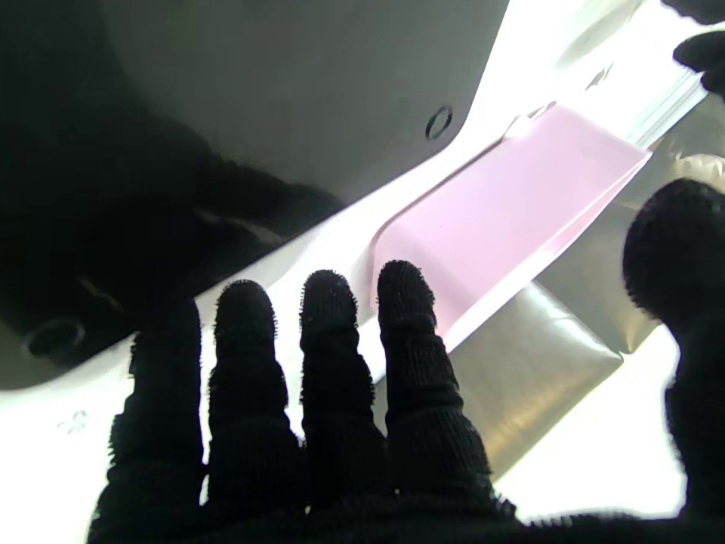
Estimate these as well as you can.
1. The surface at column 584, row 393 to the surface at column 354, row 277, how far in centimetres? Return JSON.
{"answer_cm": 46.5}
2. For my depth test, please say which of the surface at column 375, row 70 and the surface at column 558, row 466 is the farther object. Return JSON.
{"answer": "surface at column 558, row 466"}
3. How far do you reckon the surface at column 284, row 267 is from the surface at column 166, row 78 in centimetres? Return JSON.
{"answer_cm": 10.1}
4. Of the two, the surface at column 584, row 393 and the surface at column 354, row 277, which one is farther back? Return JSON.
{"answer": "surface at column 584, row 393"}
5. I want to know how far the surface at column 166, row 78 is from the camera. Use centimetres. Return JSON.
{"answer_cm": 8.8}
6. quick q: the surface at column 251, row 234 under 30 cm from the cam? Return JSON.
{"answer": true}
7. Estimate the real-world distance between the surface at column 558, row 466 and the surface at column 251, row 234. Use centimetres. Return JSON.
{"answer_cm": 53.6}
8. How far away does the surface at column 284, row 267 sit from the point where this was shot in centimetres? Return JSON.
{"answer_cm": 18.0}
